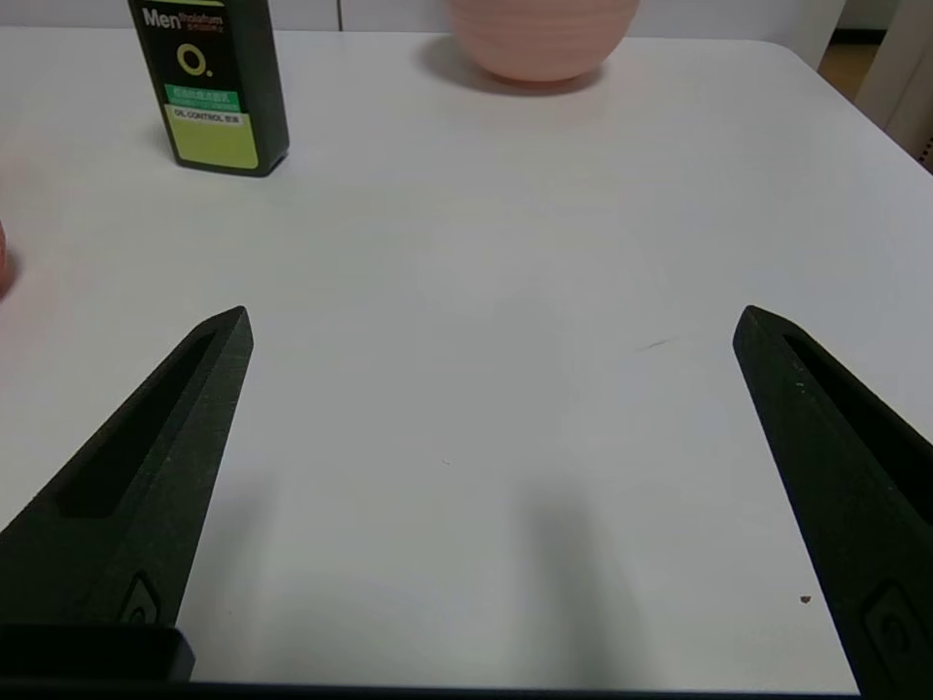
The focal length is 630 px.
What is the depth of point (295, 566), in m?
0.192
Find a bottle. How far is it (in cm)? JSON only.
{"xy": [209, 86], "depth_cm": 33.3}
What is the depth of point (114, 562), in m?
0.068
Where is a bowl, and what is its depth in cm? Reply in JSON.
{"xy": [541, 37], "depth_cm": 41.9}
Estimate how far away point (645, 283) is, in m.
0.296
